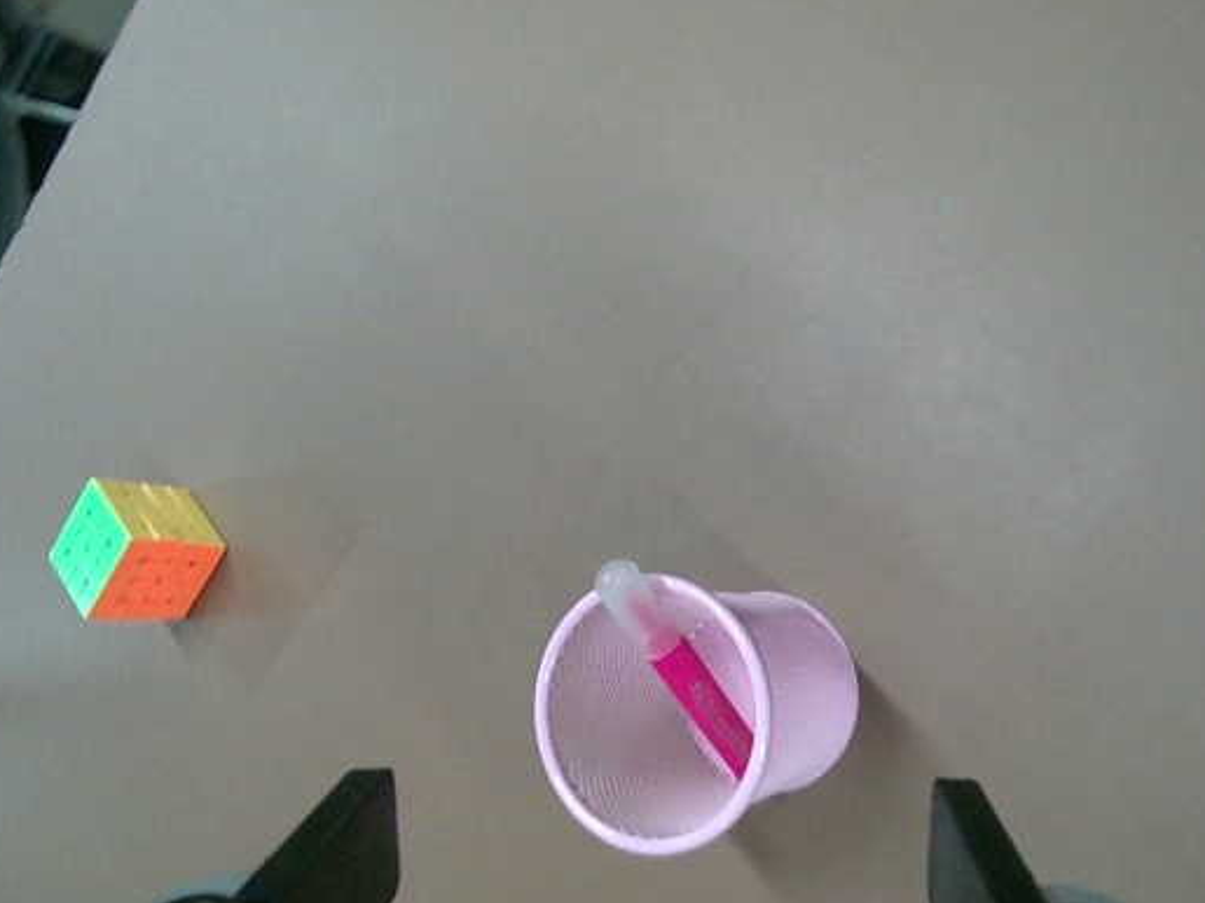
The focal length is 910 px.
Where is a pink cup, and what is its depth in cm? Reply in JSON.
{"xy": [782, 700], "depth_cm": 29.5}
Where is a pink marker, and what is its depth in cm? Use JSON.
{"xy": [693, 688], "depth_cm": 32.2}
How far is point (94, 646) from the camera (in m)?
0.61
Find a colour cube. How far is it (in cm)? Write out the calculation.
Position in the image: (134, 550)
Endpoints: (135, 618), (140, 482)
Apparent size = √((140 − 135)² + (618 − 482)²) = 136 px
Physical size ≈ 8.2 cm
Distance = focal length × physical size / apparent size = 910 × 8.2 / 136 = 54.9 cm
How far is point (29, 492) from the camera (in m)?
0.67
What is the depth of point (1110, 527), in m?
0.33
